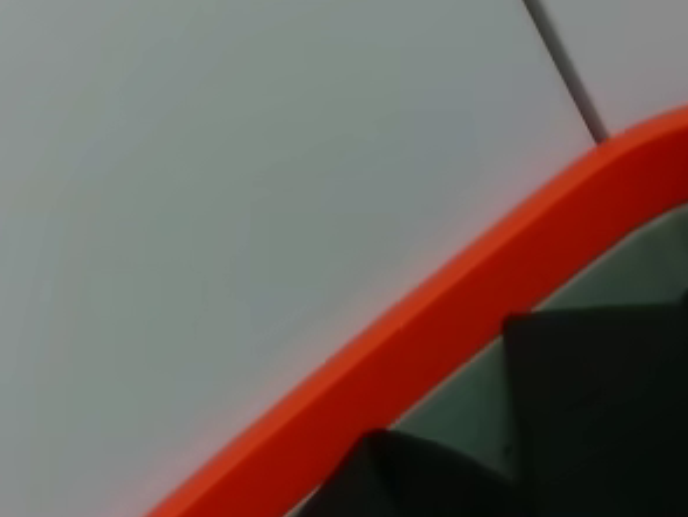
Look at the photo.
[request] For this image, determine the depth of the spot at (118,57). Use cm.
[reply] Its depth is about 33.3 cm.
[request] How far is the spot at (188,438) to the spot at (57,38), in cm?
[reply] ~11.2 cm
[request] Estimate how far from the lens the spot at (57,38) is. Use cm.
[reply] Around 32.5 cm.
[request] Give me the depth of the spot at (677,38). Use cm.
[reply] That's 39.9 cm.
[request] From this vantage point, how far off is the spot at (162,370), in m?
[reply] 0.362 m from the camera.
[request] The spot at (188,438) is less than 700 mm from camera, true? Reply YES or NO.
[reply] YES
